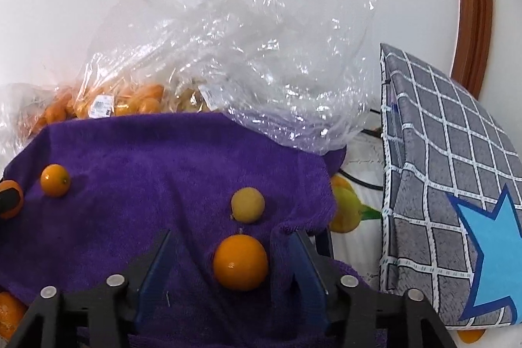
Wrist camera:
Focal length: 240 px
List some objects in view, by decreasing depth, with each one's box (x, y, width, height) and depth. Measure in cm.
orange fruit: [44, 103, 23, 21]; 32.3 cm
orange fruit: [134, 84, 30, 18]; 30.5 cm
orange fruit: [138, 98, 23, 16]; 29.4 cm
orange fruit: [330, 174, 25, 19]; 20.4 cm
orange fruit: [40, 164, 31, 34]; 18.6 cm
brown round fruit: [231, 187, 34, 37]; 16.2 cm
orange fruit: [213, 234, 56, 57]; 12.2 cm

